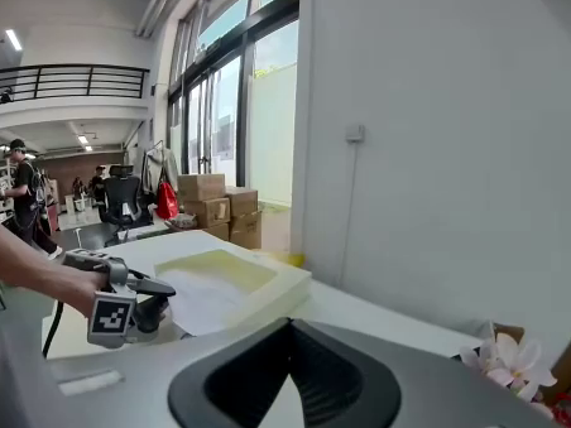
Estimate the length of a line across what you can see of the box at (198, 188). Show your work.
True span ≈ 31.9 cm
Edge pixels: (178, 188), (225, 188)
Span in pixels = 225 − 178 = 47 px
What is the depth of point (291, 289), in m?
0.366
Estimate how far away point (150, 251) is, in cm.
61.5
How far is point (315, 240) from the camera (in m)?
1.113
